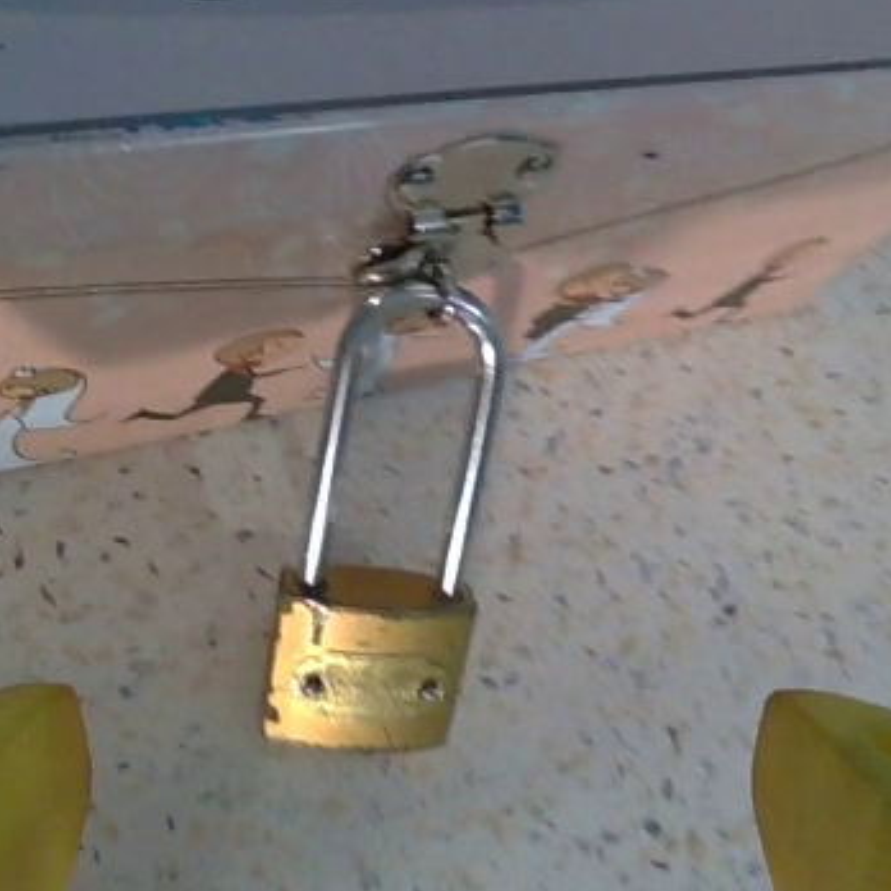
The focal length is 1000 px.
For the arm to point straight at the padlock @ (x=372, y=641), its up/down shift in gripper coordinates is 2.7 cm down.
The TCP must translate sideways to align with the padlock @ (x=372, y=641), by 0.7 cm to the left.
